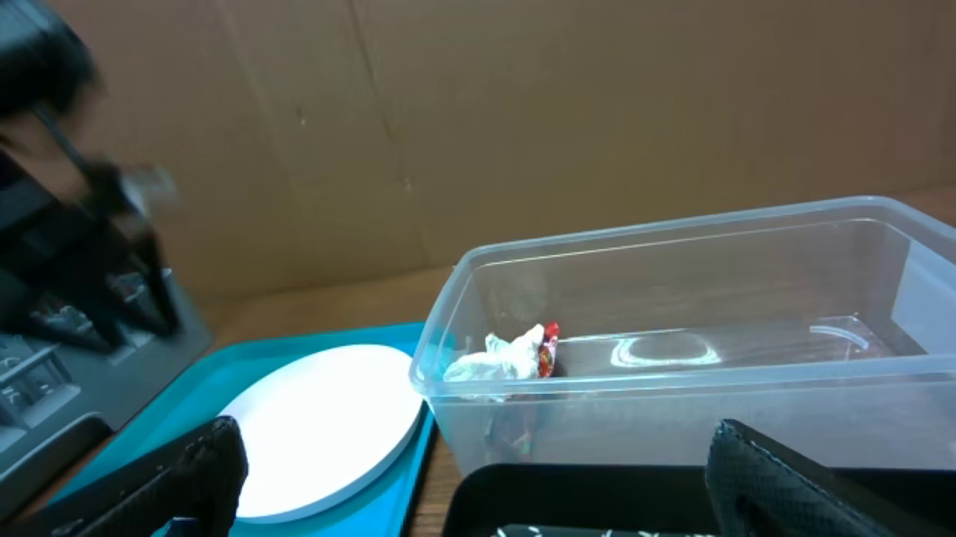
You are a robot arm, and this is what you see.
Left or right: which way must the jaws travel to line up with the white plate at (x=326, y=415)?
Left.

Need depth of the white plate at (x=326, y=415) from the camera. Answer in inches. A rough figure will do. Spell it out.
Sixteen inches.

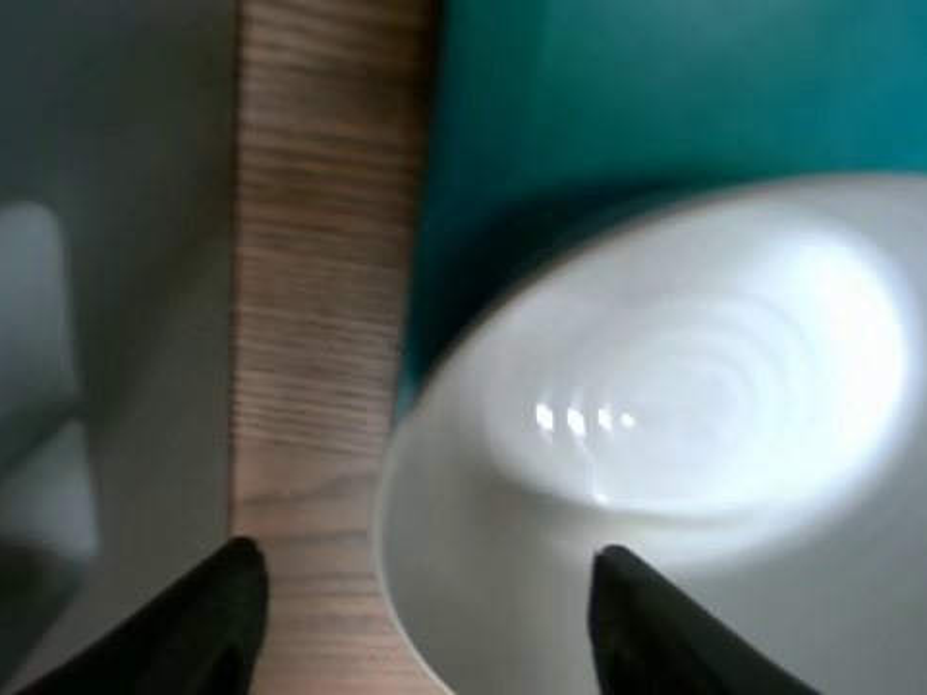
Left or right: which way must the jaws travel to line up with the smaller white dish at (x=740, y=402)?
Right.

Need depth of the smaller white dish at (x=740, y=402) from the camera. Answer in inches. A rough figure will do. Spell it out.
Five inches.

